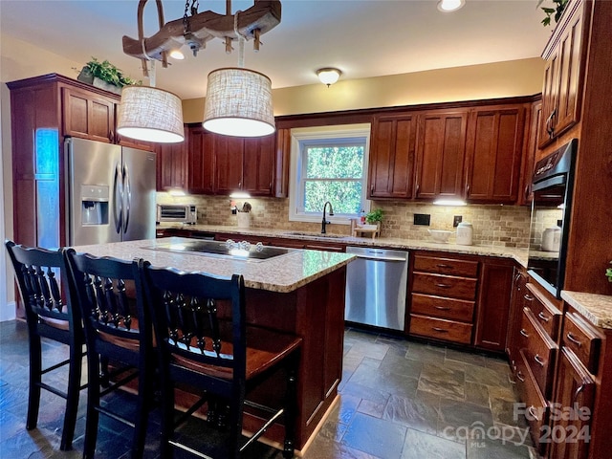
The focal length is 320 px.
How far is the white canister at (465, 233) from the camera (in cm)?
328.3
